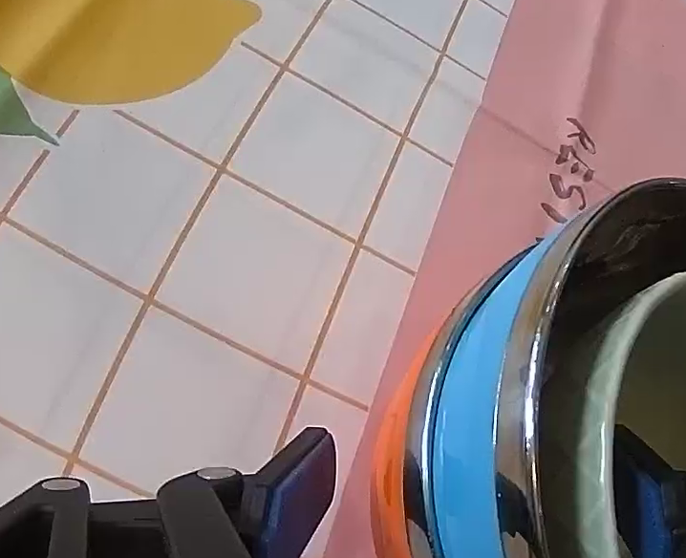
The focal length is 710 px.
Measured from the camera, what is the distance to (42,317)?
17.6cm

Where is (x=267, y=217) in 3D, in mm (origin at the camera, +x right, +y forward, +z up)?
(-23, 213, 18)

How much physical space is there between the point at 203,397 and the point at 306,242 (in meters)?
0.058

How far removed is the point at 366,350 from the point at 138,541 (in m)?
0.123

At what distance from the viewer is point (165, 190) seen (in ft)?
0.667

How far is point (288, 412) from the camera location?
0.192 metres

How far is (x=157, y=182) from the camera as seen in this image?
203mm

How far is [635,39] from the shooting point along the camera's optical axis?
0.330 meters

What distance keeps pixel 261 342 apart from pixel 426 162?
3.55 inches

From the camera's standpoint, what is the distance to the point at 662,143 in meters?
0.303

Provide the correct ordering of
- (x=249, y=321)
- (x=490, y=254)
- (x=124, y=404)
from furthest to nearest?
(x=490, y=254) > (x=249, y=321) > (x=124, y=404)

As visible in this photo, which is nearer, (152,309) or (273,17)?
(152,309)

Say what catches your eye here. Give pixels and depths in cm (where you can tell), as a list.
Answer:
- blue-banded steel bowl (482, 388)
- pink mat (614, 93): 30.4 cm
- orange bowl (395, 494)
- lemon-print tablecloth (79, 111): 20.1 cm
- table (240, 271): 20.3 cm

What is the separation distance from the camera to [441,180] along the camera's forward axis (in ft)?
0.799

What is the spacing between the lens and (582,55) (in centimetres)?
30.5

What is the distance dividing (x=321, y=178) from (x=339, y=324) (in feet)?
0.159

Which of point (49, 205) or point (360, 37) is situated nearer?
point (49, 205)

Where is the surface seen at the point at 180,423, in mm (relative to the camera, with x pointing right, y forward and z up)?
(-43, 180, -37)
